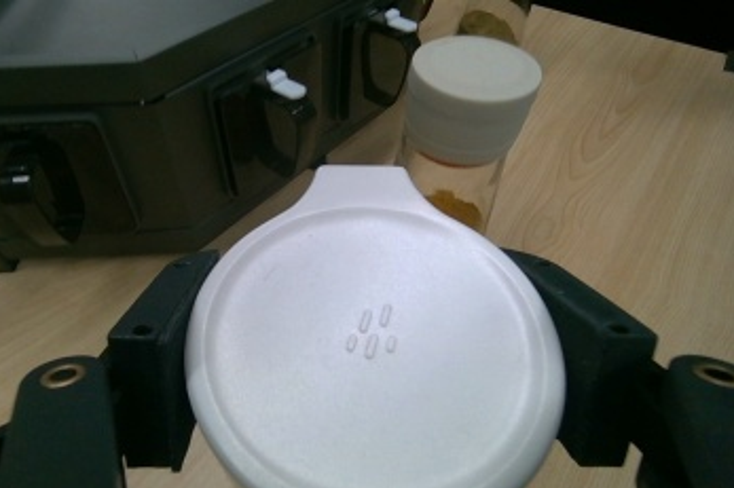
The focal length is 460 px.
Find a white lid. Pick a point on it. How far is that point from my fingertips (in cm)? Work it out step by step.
Where the fingertips would meet: pixel (346, 285), depth ~ 11.4 cm
White lid: pixel (373, 353), depth ~ 7.8 cm
Ahead = object depth - fingertip depth = 7.8 - 11.4 = -3.6 cm
Right of the fingertips ~ 0.2 cm
Down from the fingertips ~ 0.9 cm
Total distance = sqrt(ahead**2 + right**2 + down**2) = sqrt((-3.6)**2 + 0.2**2 + 0.9**2) = 3.7 cm
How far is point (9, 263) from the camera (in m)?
0.369
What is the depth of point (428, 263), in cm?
8.7
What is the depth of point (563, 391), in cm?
7.4
